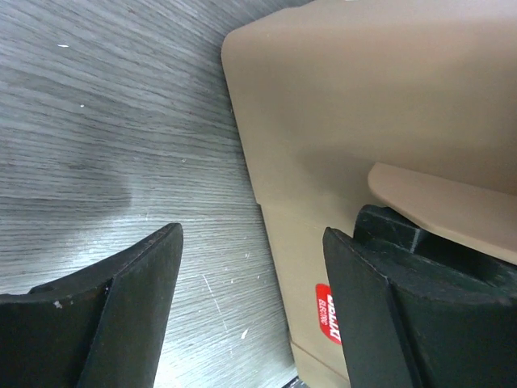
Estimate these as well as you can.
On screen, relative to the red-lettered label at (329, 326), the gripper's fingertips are higher.
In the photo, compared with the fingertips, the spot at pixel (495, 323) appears lower.
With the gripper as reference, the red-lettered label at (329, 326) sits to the right.
